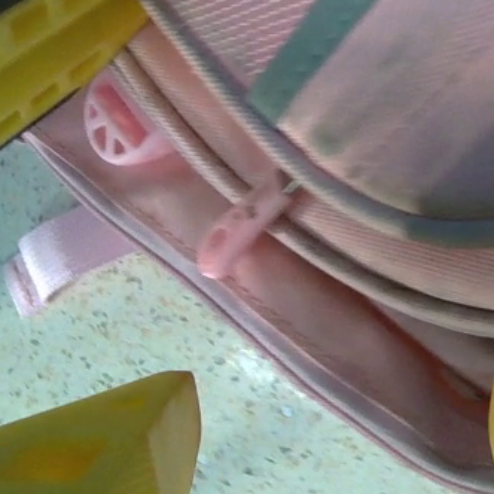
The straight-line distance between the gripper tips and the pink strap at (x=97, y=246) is 161 mm.
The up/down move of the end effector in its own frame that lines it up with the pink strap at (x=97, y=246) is 48 mm down.
